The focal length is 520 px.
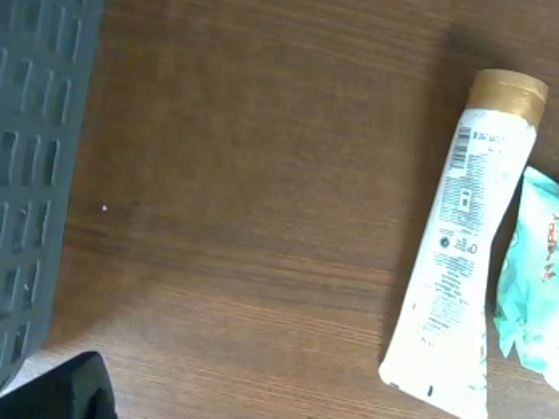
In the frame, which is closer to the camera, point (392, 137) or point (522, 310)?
point (522, 310)

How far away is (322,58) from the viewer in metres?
0.35

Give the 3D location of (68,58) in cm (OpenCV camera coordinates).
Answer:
(-12.5, -9.1, 33.7)

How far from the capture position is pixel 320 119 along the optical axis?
35.5 cm

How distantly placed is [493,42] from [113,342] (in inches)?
13.04

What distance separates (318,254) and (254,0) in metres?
0.18

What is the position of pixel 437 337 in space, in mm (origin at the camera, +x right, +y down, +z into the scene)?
(98, 80, 314)

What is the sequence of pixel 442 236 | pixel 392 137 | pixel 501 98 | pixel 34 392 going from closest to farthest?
pixel 34 392, pixel 501 98, pixel 442 236, pixel 392 137

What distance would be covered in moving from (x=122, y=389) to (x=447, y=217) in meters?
0.25

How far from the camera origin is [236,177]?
364mm

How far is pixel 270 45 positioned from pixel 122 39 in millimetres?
101

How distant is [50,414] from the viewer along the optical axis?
90 mm

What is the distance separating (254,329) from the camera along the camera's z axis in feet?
1.20

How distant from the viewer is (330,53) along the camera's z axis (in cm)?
35.3

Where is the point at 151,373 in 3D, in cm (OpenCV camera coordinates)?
(-8.4, 11.1, 37.6)

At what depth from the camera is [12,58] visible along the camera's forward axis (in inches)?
10.79

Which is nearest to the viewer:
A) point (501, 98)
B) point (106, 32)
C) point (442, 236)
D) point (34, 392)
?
point (34, 392)

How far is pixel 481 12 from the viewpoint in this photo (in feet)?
1.10

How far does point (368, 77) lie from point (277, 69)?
6.3 cm

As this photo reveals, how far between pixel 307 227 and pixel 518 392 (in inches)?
7.24

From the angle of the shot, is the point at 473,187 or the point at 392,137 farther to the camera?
the point at 392,137

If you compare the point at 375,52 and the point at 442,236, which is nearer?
the point at 442,236

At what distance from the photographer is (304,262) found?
1.176ft
